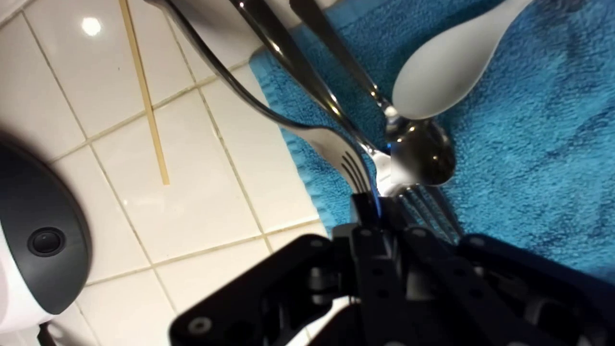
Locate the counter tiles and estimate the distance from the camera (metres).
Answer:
(182, 216), 0.267 metres

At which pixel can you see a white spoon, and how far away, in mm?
(447,67), 173 mm

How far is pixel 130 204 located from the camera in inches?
11.05

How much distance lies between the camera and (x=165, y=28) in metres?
0.226

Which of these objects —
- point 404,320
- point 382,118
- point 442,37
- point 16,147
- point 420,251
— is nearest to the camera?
point 404,320

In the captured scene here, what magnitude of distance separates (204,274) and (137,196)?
3.17 inches

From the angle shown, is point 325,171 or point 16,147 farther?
point 16,147

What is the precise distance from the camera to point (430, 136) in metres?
0.187

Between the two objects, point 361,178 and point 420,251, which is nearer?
point 420,251

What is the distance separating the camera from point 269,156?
22.8 centimetres

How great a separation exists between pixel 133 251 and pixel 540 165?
0.296 meters

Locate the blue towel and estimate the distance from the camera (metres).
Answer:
[528, 168], 0.182 metres

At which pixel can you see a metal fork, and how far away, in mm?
(329, 143), 187 mm

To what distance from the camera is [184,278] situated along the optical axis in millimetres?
285

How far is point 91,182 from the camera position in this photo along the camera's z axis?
0.287 meters

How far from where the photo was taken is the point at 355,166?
174 mm

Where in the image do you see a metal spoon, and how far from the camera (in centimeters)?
(435, 149), 18.8 centimeters

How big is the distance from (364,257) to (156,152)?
20.2 centimetres

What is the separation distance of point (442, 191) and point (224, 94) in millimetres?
146

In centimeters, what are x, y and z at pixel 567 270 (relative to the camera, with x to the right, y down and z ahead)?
(7.6, 2.8, 10.4)

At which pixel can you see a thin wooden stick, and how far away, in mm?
(147,103), 247 mm

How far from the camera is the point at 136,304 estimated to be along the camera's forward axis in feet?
1.027

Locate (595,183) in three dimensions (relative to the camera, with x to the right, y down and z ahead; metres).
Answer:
(0.141, 0.004, 0.174)
